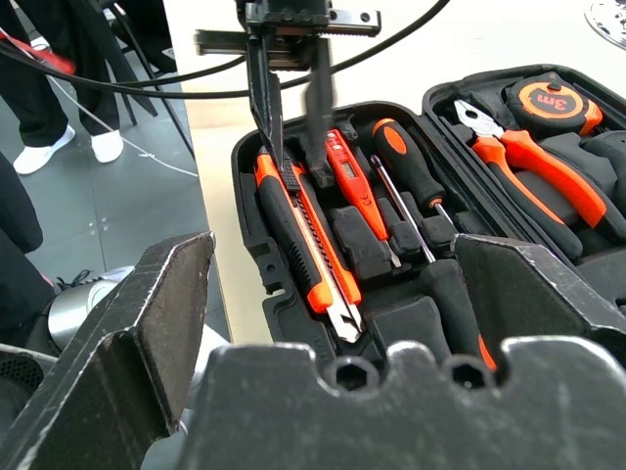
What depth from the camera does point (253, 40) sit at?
218 millimetres

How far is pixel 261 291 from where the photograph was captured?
236mm

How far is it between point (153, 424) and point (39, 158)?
1.872m

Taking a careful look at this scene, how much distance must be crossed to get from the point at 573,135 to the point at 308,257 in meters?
0.209

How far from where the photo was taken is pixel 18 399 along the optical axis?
26.1 cm

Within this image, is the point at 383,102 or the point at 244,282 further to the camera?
the point at 383,102

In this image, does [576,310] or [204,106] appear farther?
[204,106]

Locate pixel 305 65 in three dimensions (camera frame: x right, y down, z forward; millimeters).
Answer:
(-2, -103, 239)

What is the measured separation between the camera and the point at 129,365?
6.0 cm

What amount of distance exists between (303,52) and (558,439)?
0.759 ft

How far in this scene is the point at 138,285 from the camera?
0.218 ft

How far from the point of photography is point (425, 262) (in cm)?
22.6

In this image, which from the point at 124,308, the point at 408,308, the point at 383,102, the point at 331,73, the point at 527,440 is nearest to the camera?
the point at 527,440

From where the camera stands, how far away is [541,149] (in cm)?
25.7

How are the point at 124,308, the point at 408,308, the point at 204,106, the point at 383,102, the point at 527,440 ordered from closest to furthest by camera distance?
the point at 527,440 → the point at 124,308 → the point at 408,308 → the point at 383,102 → the point at 204,106

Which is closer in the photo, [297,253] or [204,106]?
[297,253]

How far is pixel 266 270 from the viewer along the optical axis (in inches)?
8.35

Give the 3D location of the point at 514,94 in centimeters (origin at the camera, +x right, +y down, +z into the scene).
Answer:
(15.7, -10.6, 29.7)

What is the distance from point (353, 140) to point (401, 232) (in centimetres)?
9.1

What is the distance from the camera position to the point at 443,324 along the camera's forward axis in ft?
0.643

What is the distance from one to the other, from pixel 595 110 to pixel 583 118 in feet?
0.051

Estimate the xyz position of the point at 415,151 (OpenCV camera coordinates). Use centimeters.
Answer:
(7.2, -5.6, 26.6)

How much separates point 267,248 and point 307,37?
4.82 inches
